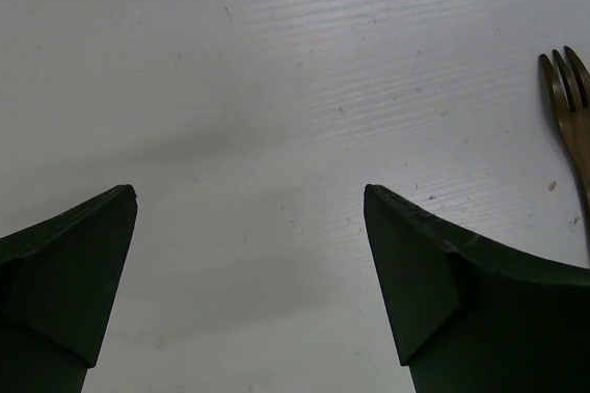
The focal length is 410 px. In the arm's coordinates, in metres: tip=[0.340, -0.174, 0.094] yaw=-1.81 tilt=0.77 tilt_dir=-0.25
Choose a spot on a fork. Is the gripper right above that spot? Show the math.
Fork: at (567, 78)
Where the gripper would land: (252, 160)
Gap right in the image ~ 0.170 m
Gap up in the image ~ 0.045 m
Image right, in the arm's axes = (cos(yaw), sin(yaw)) = (cos(-1.81), sin(-1.81)) = (-0.237, -0.972)
Image up, in the arm's axes = (-sin(yaw), cos(yaw)) = (0.972, -0.237)
Move = gap right * image right + gap up * image up = 0.170 * (-0.237, -0.972) + 0.045 * (0.972, -0.237) = (0.003, -0.176) m
New position = tip + move = (0.340, -0.174) + (0.003, -0.176) = (0.343, -0.350) m
Distance to move = sqrt(0.003**2 + (-0.176)**2) = 0.176 m
Lined up (within 0.02 m)? 0.176 >= 0.02, so no
